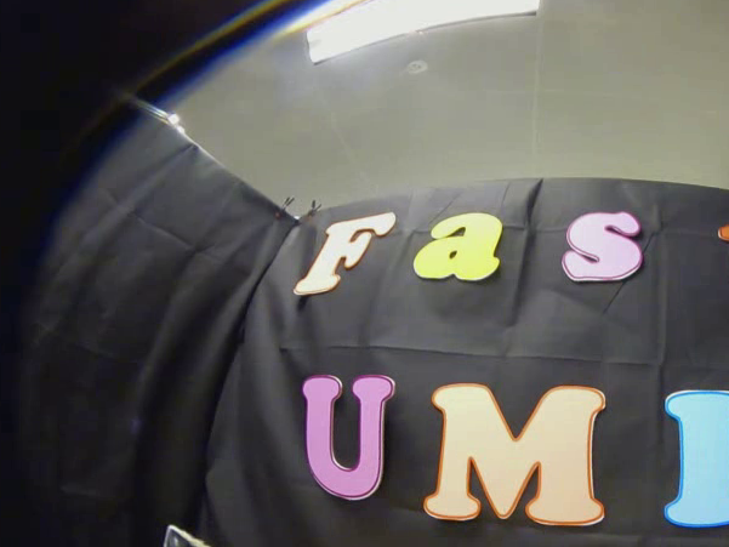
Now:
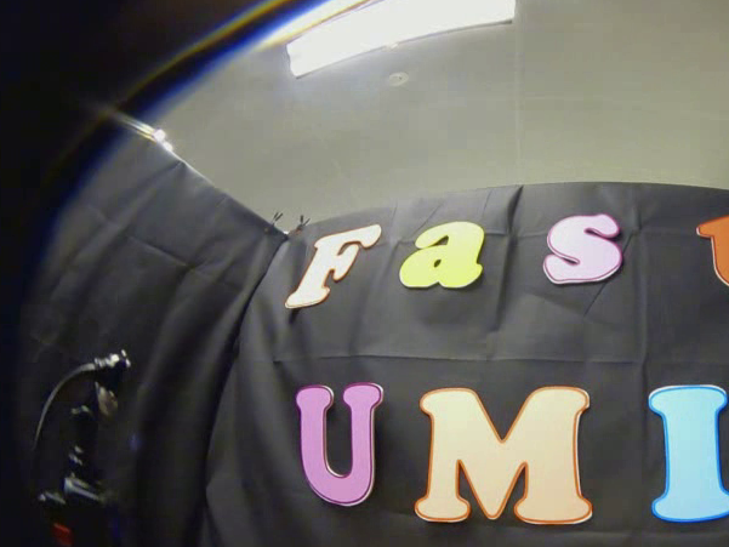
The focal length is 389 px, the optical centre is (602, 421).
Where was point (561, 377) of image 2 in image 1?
[577, 377]
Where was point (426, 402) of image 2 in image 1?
[438, 396]
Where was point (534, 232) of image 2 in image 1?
[553, 227]
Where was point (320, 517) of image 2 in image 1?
[324, 510]
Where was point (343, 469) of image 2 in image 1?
[350, 463]
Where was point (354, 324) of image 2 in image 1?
[366, 314]
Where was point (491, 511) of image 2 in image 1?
[502, 510]
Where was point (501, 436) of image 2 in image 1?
[514, 434]
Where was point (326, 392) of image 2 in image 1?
[335, 382]
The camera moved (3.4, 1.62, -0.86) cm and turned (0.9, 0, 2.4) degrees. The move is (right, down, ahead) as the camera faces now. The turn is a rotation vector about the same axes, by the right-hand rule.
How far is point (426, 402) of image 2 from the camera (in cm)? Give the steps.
Same point in image 1: (438, 396)
Lens distortion: too large to triangulate
Estimated depth: about 83.0 cm
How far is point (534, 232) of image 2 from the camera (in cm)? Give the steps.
Same point in image 1: (553, 227)
Lens distortion: too large to triangulate
Estimated depth: about 96.9 cm
